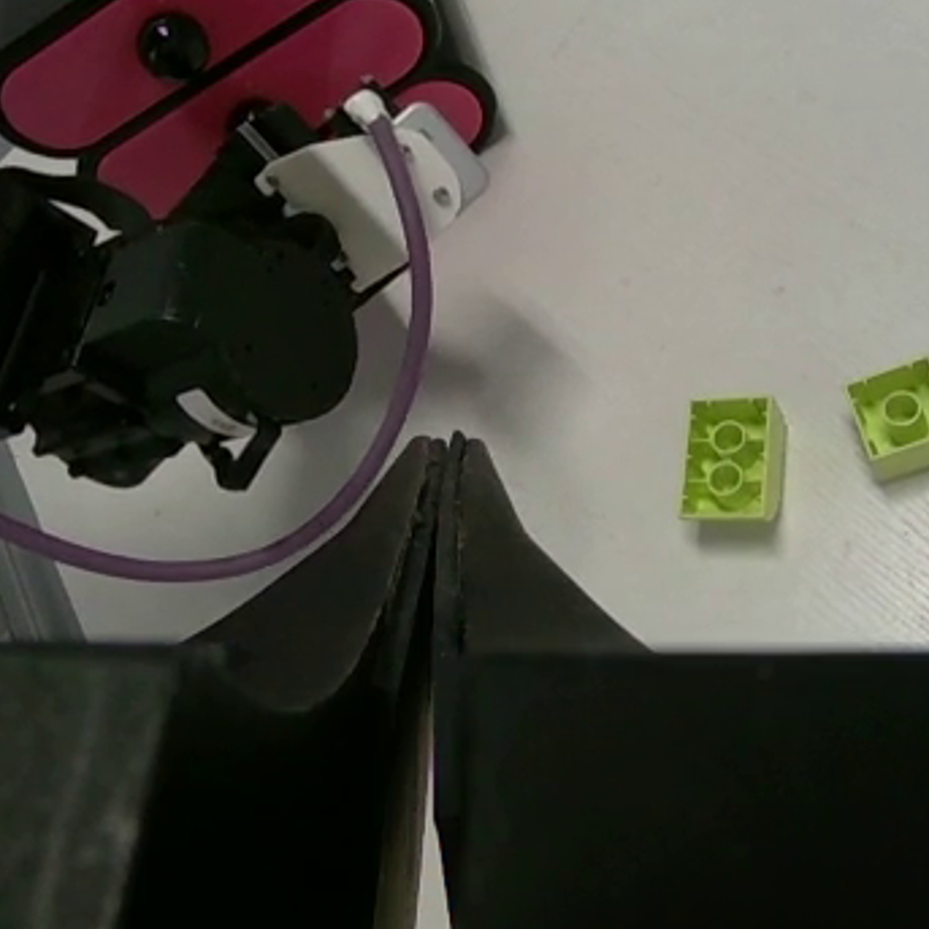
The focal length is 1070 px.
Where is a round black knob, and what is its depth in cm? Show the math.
Location: (171, 41)
Edge pixels: (139, 47), (207, 47)
Span in pixels = 207 - 139 = 68 px
Physical span ~ 2.9 cm
Distance from the camera = focal length * physical span / span in pixels = 1070 * 2.9 / 68 = 45.6 cm
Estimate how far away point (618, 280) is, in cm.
47.5
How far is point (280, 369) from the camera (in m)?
0.319
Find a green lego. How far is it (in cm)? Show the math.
Location: (905, 415)
Edge pixels: (891, 372), (925, 469)
Span in pixels = sqrt((925 - 891)**2 + (469 - 372)**2) = 103 px
Physical span ~ 3.6 cm
Distance from the camera = focal length * physical span / span in pixels = 1070 * 3.6 / 103 = 37.4 cm
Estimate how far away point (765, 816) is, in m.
0.031
